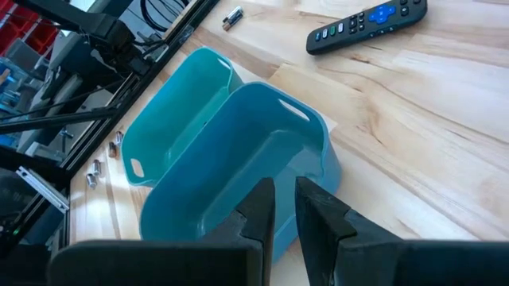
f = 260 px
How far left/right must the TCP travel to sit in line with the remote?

Right 5.7in.

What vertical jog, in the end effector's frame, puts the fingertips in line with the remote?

Up 3.7in.

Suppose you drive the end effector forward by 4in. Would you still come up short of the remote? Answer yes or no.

Yes.

